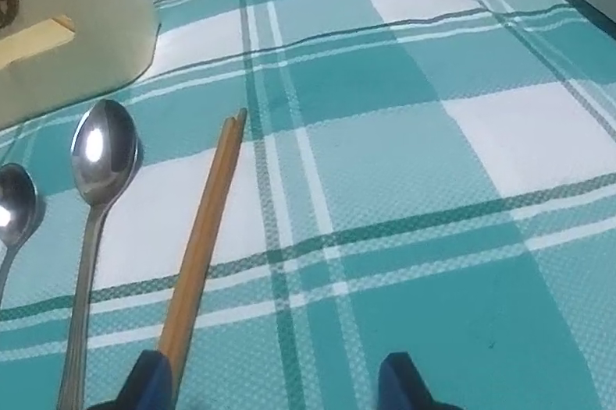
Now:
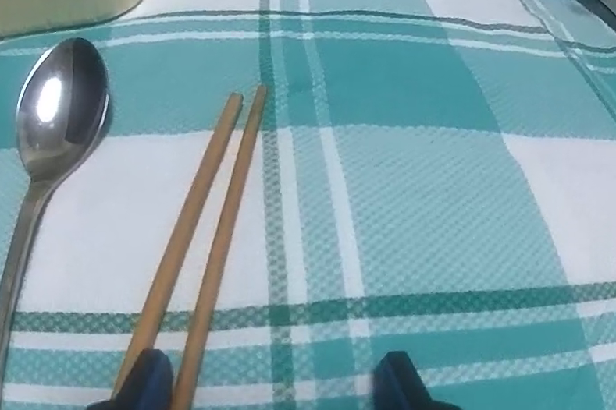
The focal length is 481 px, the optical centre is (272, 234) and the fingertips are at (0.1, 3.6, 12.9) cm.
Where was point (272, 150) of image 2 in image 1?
[261, 152]
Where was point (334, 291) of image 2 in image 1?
[311, 233]
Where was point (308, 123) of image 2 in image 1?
[286, 127]
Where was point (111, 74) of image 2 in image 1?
[136, 123]
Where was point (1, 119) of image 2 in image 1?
[60, 168]
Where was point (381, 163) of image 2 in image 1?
[341, 143]
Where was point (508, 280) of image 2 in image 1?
[446, 203]
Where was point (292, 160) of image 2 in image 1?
[276, 155]
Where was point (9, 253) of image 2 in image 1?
[81, 256]
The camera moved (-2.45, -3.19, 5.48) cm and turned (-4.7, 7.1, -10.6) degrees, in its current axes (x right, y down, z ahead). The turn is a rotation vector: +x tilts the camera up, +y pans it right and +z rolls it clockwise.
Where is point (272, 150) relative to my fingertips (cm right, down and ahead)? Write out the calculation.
Match in image 1: (261, 152)
Lens distortion: small
Corrected for the turn = (261, 152) rotated by (4.7, -7.1, 10.6) degrees = (220, 104)
Disparity in x = 220 - 272 = -52 px
Pixels from centre = 220 - 272 = -52 px
Depth = (focal length * move right - pixels from centre * move ahead) / disparity = (481 * (-2.45) - (-52) * 5.48) / (-52) = (-1178.45 - (-284.96)) / (-52) = -893.49 / (-52) = 17.2 cm
Right of the camera = (x - centre x) * depth / focal length = (272 - 272) * 17.2 / 481 = 0.0 cm
Down from the camera = (y - centre y) * depth / focal length = (150 - 234) * 17.2 / 481 = -3.0 cm
Offset = (right, down, depth) - fingertips = (0.0, -3.0, 17.2) - (0.1, 3.6, 12.9) = (-0.1, -6.6, 4.3) cm
Between the fingers? no
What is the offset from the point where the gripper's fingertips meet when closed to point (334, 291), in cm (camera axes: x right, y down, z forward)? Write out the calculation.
Match in image 1: (311, 233)
Lens distortion: small
Corrected for the turn = (311, 233) rotated by (4.7, -7.1, 10.6) degrees = (255, 195)
Disparity in y = 195 - 291 = -96 px
Pixels from centre = 195 - 234 = -39 px
Depth = (focal length * move down - pixels from centre * move ahead) / disparity = (481 * (-3.19) - (-39) * 5.48) / (-96) = (-1534.39 - (-213.72)) / (-96) = -1320.67 / (-96) = 13.8 cm
Right of the camera = (x - centre x) * depth / focal length = (334 - 272) * 13.8 / 481 = 1.8 cm
Down from the camera = (y - centre y) * depth / focal length = (291 - 234) * 13.8 / 481 = 1.6 cm
Offset = (right, down, depth) - fingertips = (1.8, 1.6, 13.8) - (0.1, 3.6, 12.9) = (1.7, -2.0, 0.9) cm
Between the fingers? maybe
